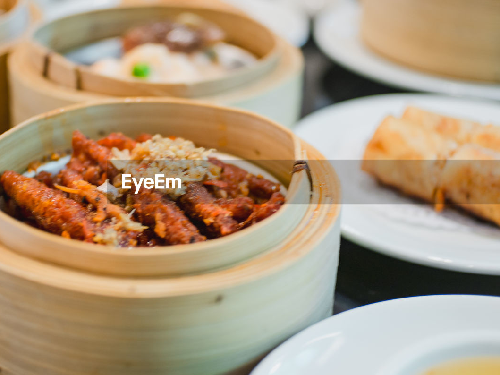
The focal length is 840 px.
Input: Need depth of the red sauce covered chicken feet from the camera.
Output: 345 millimetres
Input: Need depth of the stacked bamboo steamer located at (83, 84) from the camera.
Output: 454 millimetres
Input: Need depth of the surface at (486, 43) from the camera.
Output: 575 millimetres
Input: Need depth of the surface at (413, 283) from the camera.
Output: 400 millimetres
Input: Need depth of the surface at (377, 290) from the camera.
Output: 397 millimetres
